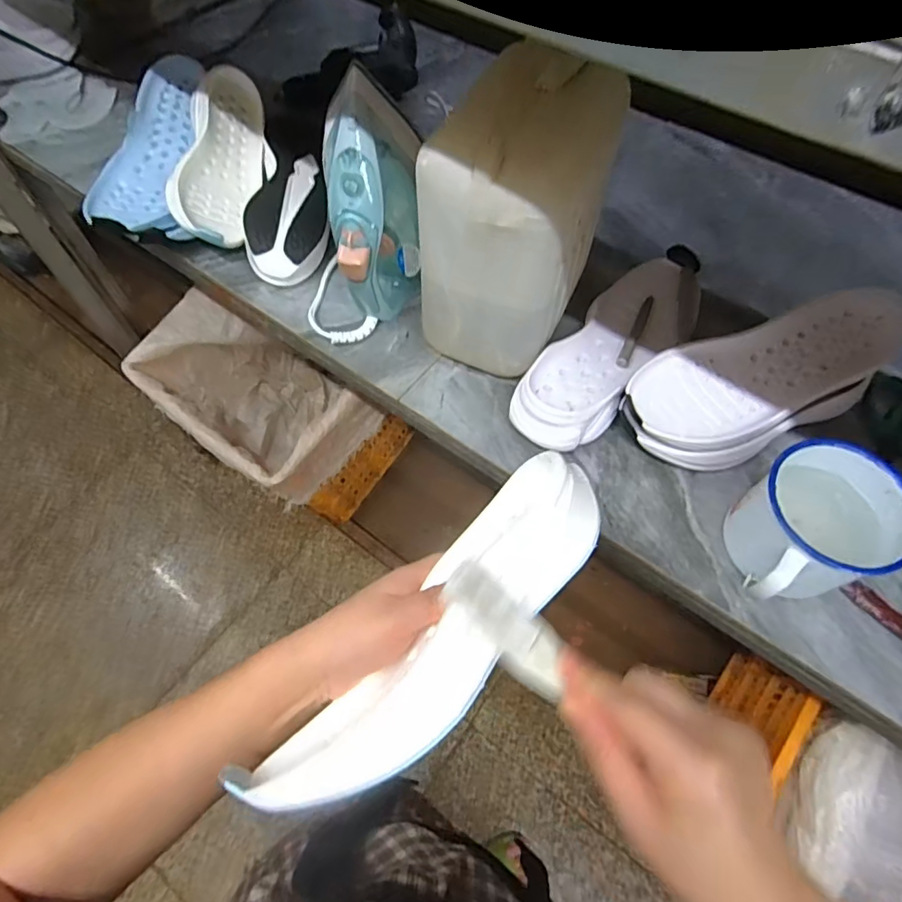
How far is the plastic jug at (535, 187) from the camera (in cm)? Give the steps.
Endpoints: (548, 44), (458, 362)
Actual size ~ 30.3 cm
Size in pixels = sqrt((548 - 458)**2 + (362 - 44)**2) = 330 px
Focal length ~ 540 px
Distance from the camera = focal length * actual size / size in pixels = 540 * 30.3 / 330 = 49.6 cm
